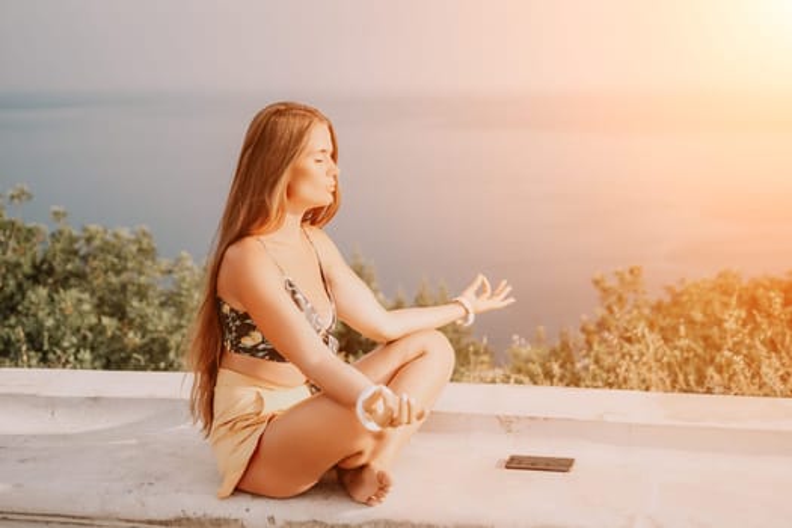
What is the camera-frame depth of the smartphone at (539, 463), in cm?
310.4
